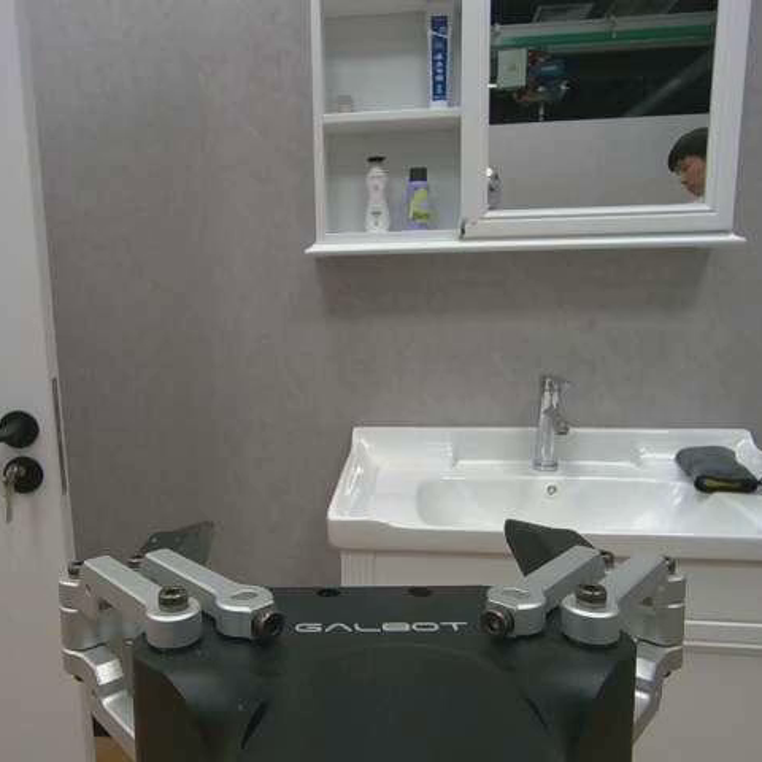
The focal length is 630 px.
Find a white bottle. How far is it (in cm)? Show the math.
Position in the image: (377, 215)
Endpoints: (377, 156), (377, 230)
Span in the image = 230 - 156 = 74 px
Actual span ≈ 2.9 cm
Distance = focal length × actual span / span in the image = 630 × 2.9 / 74 = 24.7 cm
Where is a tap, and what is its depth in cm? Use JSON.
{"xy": [553, 424], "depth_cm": 23.3}
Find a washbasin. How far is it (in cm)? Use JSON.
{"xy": [432, 469], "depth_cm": 24.9}
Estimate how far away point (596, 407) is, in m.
0.250
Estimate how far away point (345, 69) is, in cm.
24.1
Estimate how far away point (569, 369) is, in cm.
24.7
